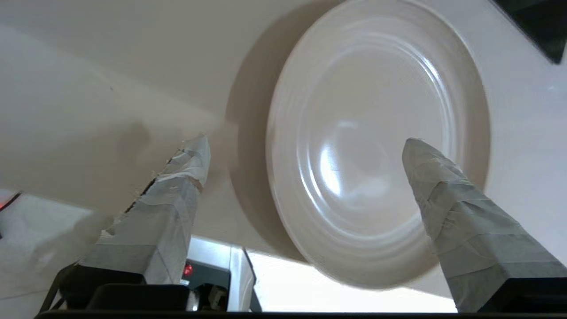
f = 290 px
The spot at (271,56) — depth, in mm? Roughly is fine. Just the number. -> 180
The cream-beige plate at (376,132) or the spot at (30,247), which one's closer? -> cream-beige plate at (376,132)
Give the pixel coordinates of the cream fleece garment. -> not in the image
